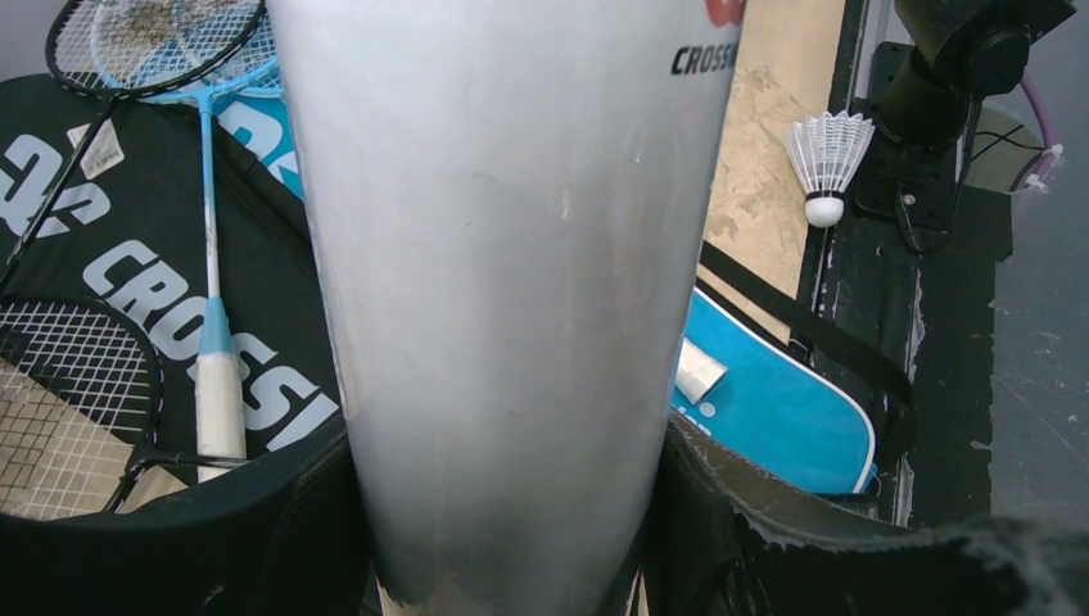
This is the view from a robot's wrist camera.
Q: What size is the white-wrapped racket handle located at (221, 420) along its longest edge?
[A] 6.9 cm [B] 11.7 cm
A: A
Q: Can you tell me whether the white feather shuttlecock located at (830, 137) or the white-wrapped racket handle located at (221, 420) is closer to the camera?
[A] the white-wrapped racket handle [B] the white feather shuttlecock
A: A
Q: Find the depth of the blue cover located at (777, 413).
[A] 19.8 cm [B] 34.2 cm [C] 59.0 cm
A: B
